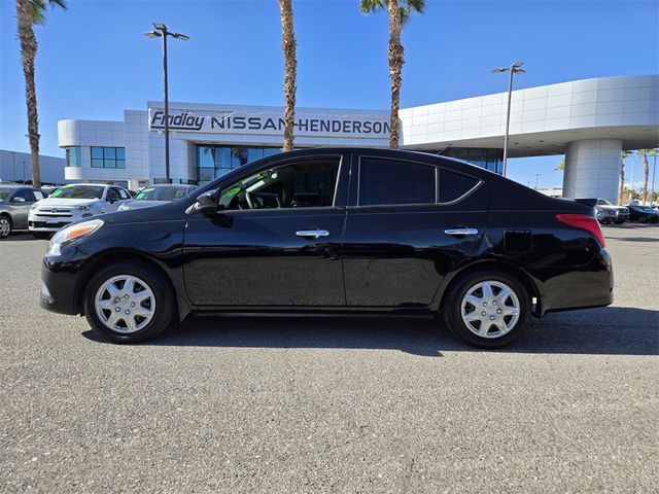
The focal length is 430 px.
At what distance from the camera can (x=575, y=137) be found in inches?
1096

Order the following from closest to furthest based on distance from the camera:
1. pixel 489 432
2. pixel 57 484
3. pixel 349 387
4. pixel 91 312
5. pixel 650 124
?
pixel 57 484 < pixel 489 432 < pixel 349 387 < pixel 91 312 < pixel 650 124

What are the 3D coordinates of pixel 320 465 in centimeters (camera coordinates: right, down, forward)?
(-5, 115, 224)

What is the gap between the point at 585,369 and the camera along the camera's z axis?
351cm

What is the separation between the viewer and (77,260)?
3832mm

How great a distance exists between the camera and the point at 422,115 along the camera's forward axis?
100ft

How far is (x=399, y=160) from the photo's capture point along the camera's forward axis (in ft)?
13.2

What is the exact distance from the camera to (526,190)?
13.0 ft

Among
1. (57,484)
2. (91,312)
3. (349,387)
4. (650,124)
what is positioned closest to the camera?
(57,484)

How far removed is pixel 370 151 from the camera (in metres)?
4.10

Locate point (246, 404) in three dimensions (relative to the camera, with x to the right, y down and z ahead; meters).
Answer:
(-0.55, 1.06, 2.85)

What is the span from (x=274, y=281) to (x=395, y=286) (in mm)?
1096

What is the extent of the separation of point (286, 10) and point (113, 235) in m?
12.9

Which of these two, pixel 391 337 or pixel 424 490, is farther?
pixel 391 337

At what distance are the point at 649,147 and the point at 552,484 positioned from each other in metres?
39.7

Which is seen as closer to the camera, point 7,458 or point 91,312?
point 7,458

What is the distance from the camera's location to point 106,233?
3.83 m

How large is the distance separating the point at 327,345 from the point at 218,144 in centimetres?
3209

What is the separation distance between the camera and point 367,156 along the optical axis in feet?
13.2

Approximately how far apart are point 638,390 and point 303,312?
2.68 meters

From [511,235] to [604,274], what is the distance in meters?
0.95

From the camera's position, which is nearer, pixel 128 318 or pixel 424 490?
pixel 424 490

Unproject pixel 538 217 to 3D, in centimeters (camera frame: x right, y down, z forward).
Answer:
(189, -27, 388)
